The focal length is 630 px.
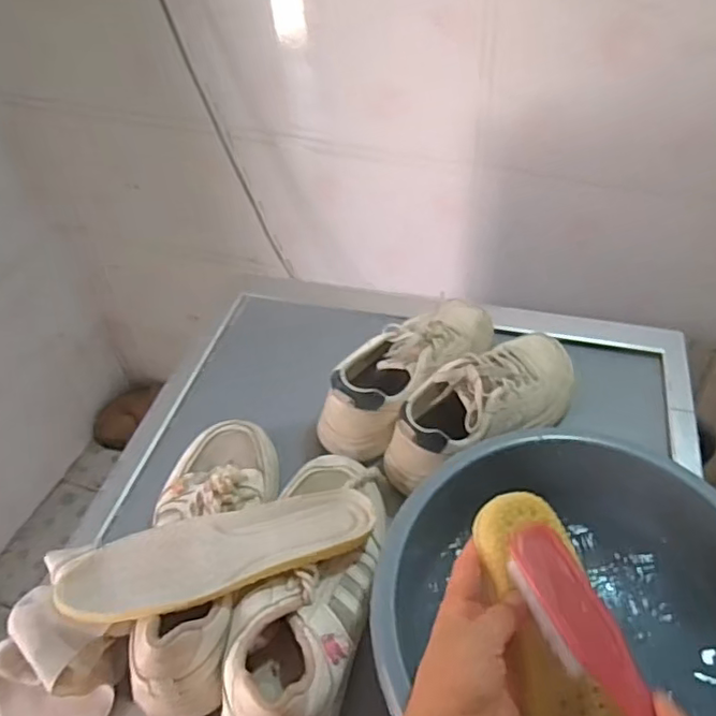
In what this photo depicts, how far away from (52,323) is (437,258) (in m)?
0.96

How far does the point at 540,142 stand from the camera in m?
0.93

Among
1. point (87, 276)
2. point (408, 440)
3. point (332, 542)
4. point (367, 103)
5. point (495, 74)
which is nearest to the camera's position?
point (332, 542)

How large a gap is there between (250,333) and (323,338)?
3.59 inches

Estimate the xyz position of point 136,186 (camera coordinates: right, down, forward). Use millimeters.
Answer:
(-437, -343, 1290)

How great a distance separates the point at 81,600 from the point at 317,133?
81.0 centimetres

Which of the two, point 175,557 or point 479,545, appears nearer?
point 479,545

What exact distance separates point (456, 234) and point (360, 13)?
14.61 inches

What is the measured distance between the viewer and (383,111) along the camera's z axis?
1002 mm

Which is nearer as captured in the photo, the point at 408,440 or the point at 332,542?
the point at 332,542

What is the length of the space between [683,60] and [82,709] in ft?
3.08

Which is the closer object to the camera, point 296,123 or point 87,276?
point 296,123

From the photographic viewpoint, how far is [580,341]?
77.7 centimetres

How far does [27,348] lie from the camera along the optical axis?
152.1cm

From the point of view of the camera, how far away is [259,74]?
1.05 metres

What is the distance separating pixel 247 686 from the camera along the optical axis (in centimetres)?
44.5

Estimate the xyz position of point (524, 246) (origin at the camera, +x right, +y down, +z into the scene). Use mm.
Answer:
(283, -189, 1048)

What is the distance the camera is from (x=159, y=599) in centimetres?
52.2

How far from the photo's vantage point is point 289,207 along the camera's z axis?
1.17 m

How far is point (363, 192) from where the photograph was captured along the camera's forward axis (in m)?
1.10

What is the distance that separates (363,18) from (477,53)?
0.593 ft

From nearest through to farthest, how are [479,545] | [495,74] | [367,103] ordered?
[479,545] → [495,74] → [367,103]

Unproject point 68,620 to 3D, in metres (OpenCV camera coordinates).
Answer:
(-0.210, 0.191, 0.489)
